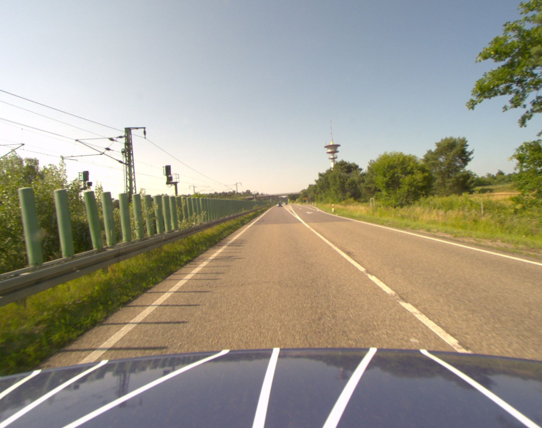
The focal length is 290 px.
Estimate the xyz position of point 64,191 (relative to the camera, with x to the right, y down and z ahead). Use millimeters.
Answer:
(-7181, -776, 10061)

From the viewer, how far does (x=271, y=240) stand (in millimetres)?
12615

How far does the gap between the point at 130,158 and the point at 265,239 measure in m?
16.9

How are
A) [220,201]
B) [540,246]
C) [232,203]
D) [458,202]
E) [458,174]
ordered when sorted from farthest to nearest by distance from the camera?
[458,174] > [232,203] > [220,201] > [458,202] > [540,246]

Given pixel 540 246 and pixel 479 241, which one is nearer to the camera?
pixel 540 246

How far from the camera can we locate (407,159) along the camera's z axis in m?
22.4

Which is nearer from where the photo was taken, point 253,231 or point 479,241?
point 479,241

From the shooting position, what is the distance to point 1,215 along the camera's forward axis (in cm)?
763

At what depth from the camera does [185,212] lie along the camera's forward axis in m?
11.6

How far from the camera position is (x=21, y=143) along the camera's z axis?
951 inches

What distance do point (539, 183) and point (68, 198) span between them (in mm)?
16602

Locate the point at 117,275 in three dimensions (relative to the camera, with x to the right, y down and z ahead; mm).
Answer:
(-3431, 1355, 6510)

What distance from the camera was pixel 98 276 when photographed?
5.39 metres

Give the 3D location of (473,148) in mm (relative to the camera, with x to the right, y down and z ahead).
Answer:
(51550, -16604, 71419)

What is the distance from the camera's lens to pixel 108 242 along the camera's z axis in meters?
6.38

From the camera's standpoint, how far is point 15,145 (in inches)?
959

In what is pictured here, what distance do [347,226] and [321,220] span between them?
5.13 metres

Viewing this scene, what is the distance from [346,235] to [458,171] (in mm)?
74552

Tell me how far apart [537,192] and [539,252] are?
4.14 metres

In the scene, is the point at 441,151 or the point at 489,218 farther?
the point at 441,151

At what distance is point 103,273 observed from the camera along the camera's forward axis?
557 cm

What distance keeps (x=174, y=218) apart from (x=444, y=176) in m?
83.4

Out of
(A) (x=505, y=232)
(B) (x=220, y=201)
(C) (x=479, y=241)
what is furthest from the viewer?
(B) (x=220, y=201)
